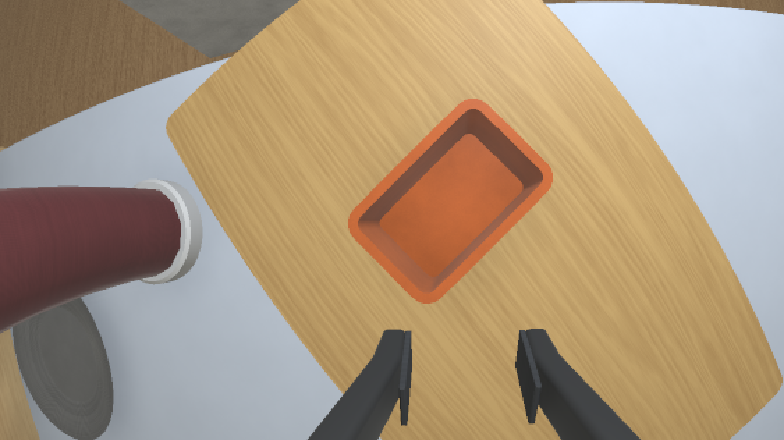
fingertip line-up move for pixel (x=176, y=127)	left: 24 centimeters, up: 6 centimeters
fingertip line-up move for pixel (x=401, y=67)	left: 4 centimeters, up: 10 centimeters
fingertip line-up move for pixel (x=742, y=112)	right: 26 centimeters, up: 9 centimeters
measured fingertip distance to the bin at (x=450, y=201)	17 centimeters
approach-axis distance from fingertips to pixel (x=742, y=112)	19 centimeters
